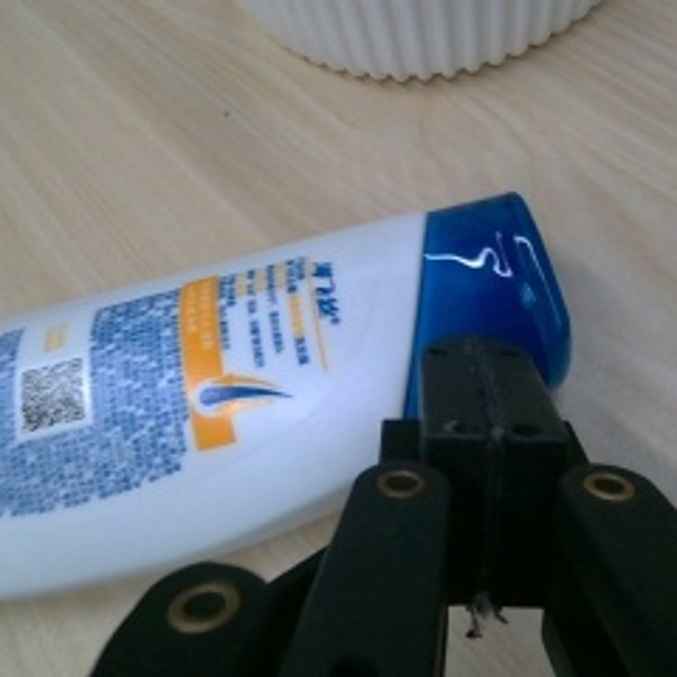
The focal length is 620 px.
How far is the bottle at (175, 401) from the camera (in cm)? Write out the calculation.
Real size ≈ 5.5 cm
Endpoints: (145, 285), (213, 547)
Apparent size = √((213 - 145)² + (547 - 285)²) = 271 px
Distance = focal length · real size / apparent size = 620 · 5.5 / 271 = 12.6 cm
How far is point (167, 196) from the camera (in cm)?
18.2
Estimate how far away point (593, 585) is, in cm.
6.0
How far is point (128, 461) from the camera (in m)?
0.114
